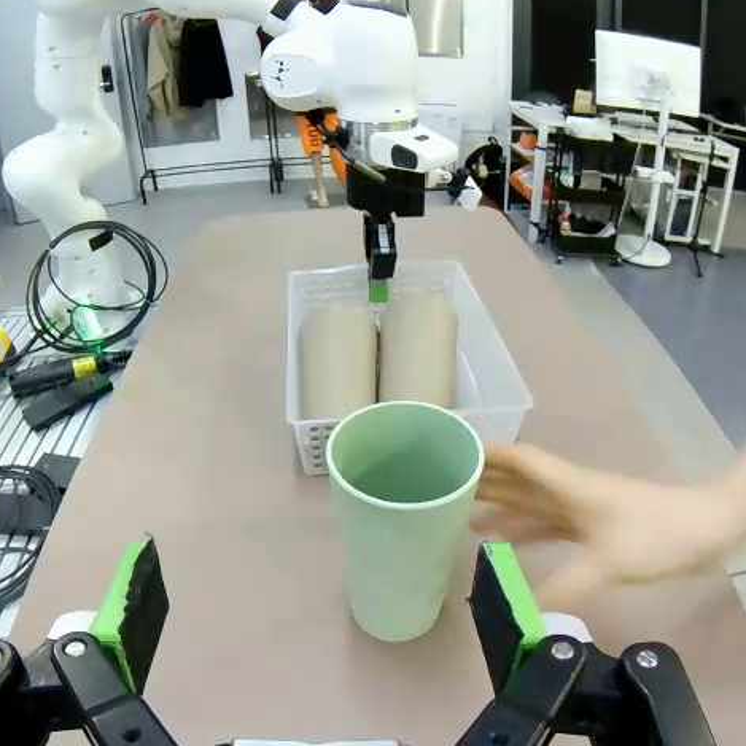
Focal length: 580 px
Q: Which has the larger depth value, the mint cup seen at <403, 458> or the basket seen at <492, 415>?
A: the basket
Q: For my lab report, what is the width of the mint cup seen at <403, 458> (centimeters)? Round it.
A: 7 centimeters
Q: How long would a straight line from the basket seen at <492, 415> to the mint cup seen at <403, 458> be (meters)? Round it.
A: 0.15 meters
